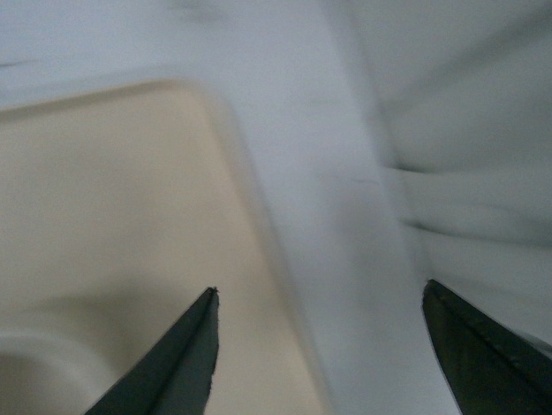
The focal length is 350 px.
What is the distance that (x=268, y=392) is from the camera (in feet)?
0.83

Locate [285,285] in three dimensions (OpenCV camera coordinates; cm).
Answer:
(0.7, 5.9, 26.5)

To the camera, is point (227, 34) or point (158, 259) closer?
point (158, 259)

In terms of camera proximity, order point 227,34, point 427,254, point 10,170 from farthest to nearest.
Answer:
point 427,254
point 227,34
point 10,170

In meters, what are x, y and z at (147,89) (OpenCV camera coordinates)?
(-0.089, -0.082, 0.244)

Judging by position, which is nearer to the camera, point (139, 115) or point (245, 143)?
point (139, 115)

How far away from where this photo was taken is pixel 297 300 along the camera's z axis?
26.7 centimetres

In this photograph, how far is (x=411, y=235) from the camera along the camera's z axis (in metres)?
0.31

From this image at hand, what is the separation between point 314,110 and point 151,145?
0.13m

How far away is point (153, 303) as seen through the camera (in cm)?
23.4

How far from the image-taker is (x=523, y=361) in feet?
0.23

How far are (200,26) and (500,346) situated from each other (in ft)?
0.89

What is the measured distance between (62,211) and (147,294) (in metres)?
0.07

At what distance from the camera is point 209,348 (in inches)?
3.58

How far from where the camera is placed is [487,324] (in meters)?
0.08

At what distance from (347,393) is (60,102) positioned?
11.56 inches

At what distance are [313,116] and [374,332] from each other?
7.22 inches

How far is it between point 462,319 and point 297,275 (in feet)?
0.62

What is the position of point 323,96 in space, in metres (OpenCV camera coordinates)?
(0.040, -0.092, 0.292)

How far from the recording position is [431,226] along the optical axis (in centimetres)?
31.6

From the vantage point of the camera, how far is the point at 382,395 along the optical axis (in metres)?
0.28

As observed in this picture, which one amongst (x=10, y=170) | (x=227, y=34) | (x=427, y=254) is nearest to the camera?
(x=10, y=170)

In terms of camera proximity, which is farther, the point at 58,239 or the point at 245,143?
the point at 245,143
